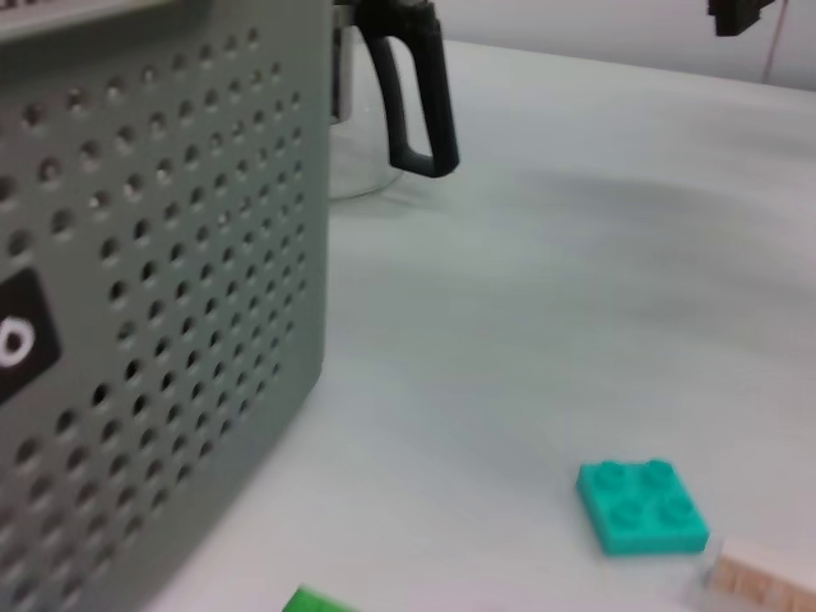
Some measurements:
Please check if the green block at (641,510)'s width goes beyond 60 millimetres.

no

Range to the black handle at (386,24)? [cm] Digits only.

40.1

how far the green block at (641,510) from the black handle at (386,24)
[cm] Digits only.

27.5

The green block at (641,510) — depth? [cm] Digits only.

24.3

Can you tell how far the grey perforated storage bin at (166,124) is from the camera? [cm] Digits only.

16.9

